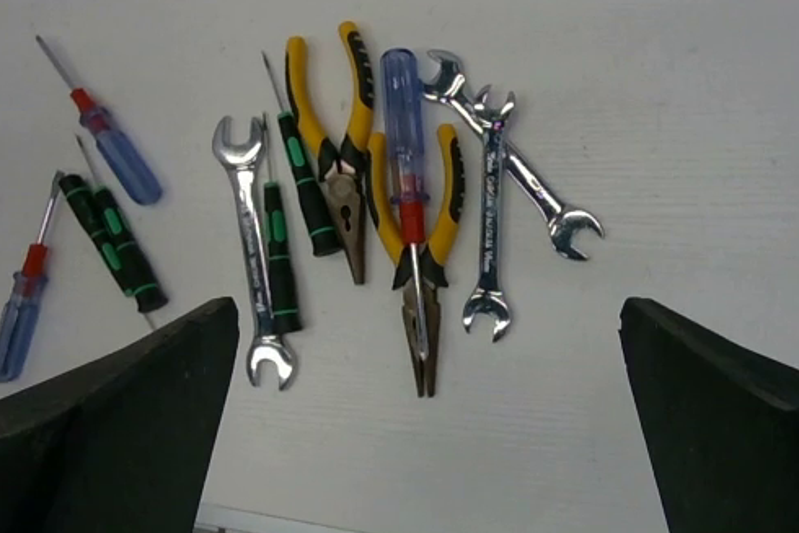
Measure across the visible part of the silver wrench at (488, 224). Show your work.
Physical span ≈ 12.3 cm
Endpoints: (487, 313), (490, 108)
Apparent span = √((490 - 487)² + (313 - 108)²) = 205 px
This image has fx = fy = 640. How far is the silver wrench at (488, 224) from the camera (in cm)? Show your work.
Distance from the camera = focal length · physical span / apparent span = 640 · 12.3 / 205 = 38.4 cm
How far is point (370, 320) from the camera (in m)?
0.402
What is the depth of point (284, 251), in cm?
41.3
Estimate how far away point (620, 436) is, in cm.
35.8
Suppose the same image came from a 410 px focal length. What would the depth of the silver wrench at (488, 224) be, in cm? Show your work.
Distance from the camera = focal length · physical span / apparent span = 410 · 12.3 / 205 = 24.6 cm
